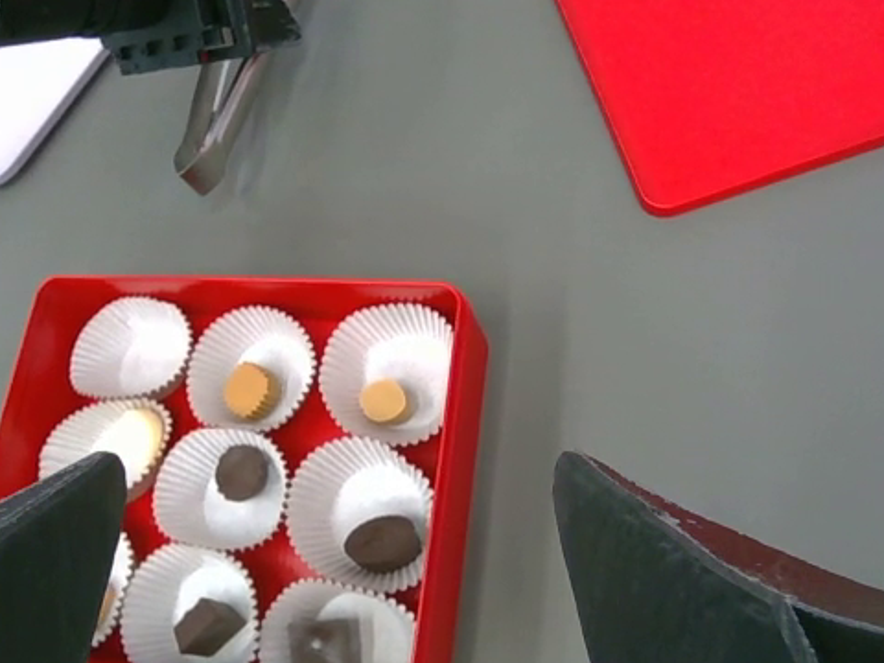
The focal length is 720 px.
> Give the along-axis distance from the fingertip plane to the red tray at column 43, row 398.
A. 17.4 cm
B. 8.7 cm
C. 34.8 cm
A. 17.4 cm
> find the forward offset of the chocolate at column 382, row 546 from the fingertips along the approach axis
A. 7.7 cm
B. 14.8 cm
A. 7.7 cm
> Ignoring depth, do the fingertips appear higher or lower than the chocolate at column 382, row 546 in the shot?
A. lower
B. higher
B. higher
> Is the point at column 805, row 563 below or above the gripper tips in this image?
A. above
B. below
B. below
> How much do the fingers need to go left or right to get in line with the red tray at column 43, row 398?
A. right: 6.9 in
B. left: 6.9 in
B. left: 6.9 in
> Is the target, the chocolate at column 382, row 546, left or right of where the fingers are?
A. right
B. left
A. right
